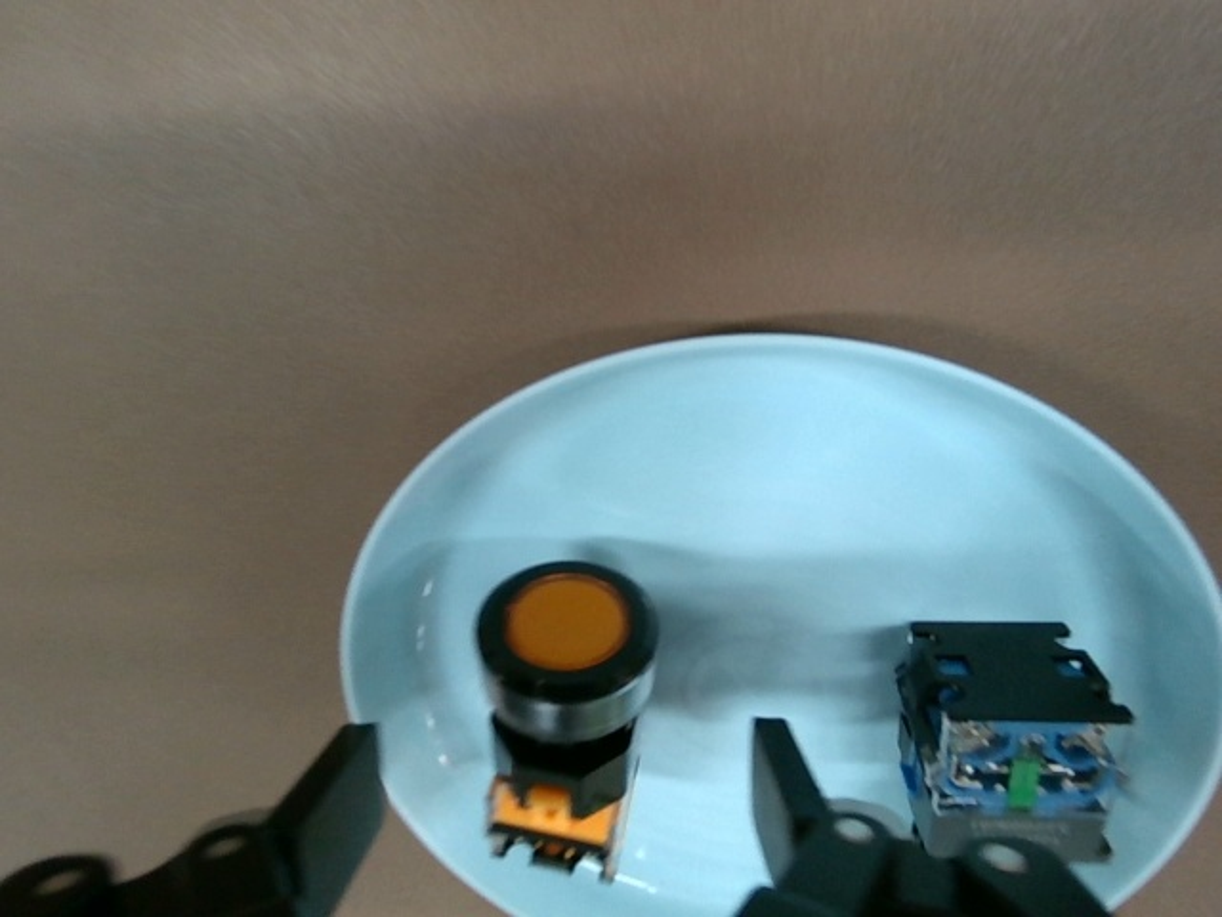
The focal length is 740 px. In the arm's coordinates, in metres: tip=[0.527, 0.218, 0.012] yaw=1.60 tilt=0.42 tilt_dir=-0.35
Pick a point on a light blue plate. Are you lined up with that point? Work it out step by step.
Light blue plate: at (808, 495)
Where the gripper would land: (570, 746)
Gap right in the picture ≈ 0.048 m
Gap up in the picture ≈ 0.056 m
Picture right, in the arm's axes = (cos(yaw), sin(yaw)) = (cos(1.60), sin(1.60)) = (-0.029, 1.000)
Picture up, in the arm's axes = (-sin(yaw), cos(yaw)) = (-1.000, -0.029)
Move = gap right * picture right + gap up * picture up = 0.048 * (-0.029, 1.000) + 0.056 * (-1.000, -0.029) = (-0.057, 0.046) m
Goal = tip + move = (0.527, 0.218) + (-0.057, 0.046) = (0.470, 0.264) m
Distance to move = sqrt((-0.057)^2 + 0.046^2) = 0.073 m
Lined up (within 0.02 m)? 0.073 >= 0.02, so no
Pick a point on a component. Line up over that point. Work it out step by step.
Component: at (566, 635)
Where the gripper would land: (570, 746)
Gap right in the picture ≈ 0.003 m
Gap up in the picture ≈ 0.040 m
Picture right, in the arm's axes = (cos(yaw), sin(yaw)) = (cos(1.60), sin(1.60)) = (-0.029, 1.000)
Picture up, in the arm's axes = (-sin(yaw), cos(yaw)) = (-1.000, -0.029)
Move = gap right * picture right + gap up * picture up = 0.003 * (-0.029, 1.000) + 0.040 * (-1.000, -0.029) = (-0.040, 0.002) m
Goal = tip + move = (0.527, 0.218) + (-0.040, 0.002) = (0.487, 0.220) m
Distance to move = sqrt((-0.040)^2 + 0.002^2) = 0.040 m
Already lined up (within 0.02 m)? 0.040 >= 0.02, so no
